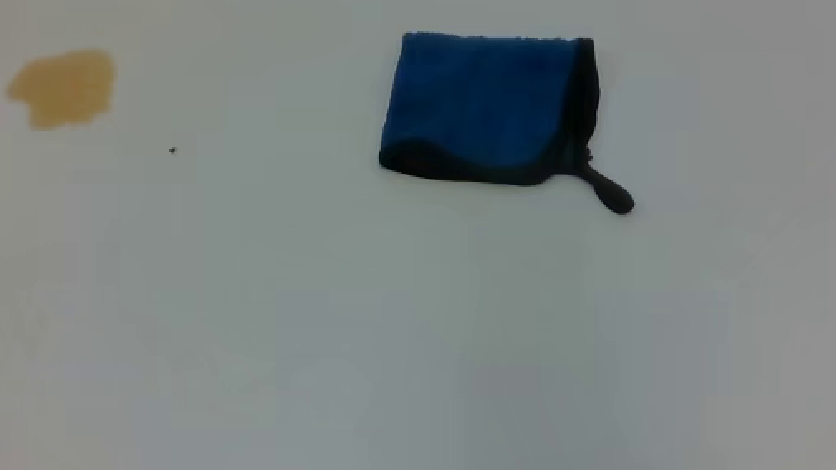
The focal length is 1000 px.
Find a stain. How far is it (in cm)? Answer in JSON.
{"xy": [63, 88], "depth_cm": 62.2}
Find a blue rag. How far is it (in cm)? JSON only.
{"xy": [487, 110], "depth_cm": 60.6}
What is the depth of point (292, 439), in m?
0.502
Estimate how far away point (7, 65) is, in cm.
63.2
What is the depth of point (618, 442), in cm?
50.2
